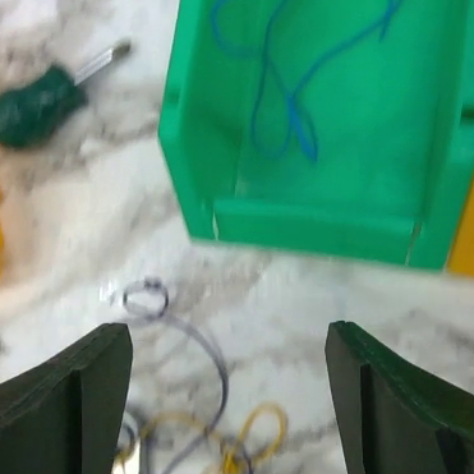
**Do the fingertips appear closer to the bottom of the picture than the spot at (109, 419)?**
no

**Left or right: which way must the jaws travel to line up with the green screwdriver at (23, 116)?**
left

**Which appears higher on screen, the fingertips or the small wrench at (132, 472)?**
the fingertips

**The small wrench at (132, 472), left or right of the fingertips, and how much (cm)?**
5.8 centimetres to the left

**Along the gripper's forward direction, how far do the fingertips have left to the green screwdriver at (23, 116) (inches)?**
about 6.5 inches

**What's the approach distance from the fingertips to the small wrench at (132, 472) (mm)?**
about 12 millimetres

